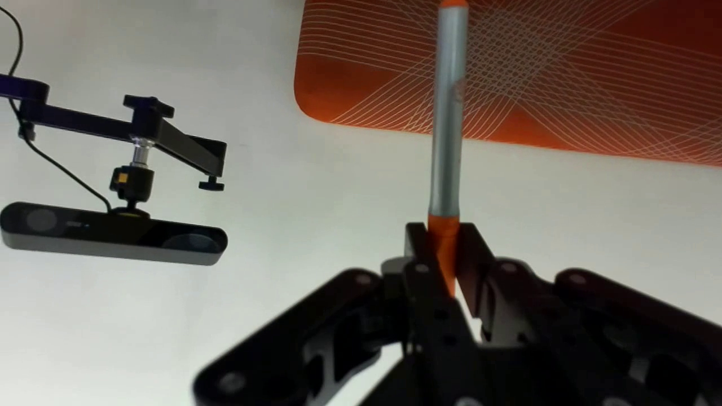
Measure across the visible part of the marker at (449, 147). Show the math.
True span ≈ 1.1 cm
Opposite edges: (432, 147), (460, 148)
Apparent span = √((460 - 432)² + (148 - 147)²) = 28 px
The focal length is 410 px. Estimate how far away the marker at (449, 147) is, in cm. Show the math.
Distance = focal length × true span / apparent span = 410 × 1.1 / 28 = 16.1 cm
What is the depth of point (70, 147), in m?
1.026
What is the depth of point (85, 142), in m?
1.027
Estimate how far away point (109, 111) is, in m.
1.031
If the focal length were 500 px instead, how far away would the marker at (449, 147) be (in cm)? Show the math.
Distance = focal length × true span / apparent span = 500 × 1.1 / 28 = 19.6 cm
